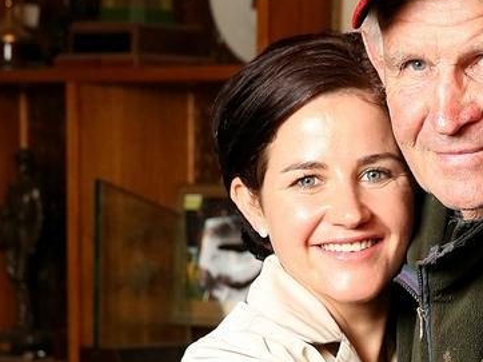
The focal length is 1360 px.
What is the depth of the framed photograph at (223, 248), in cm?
291.0
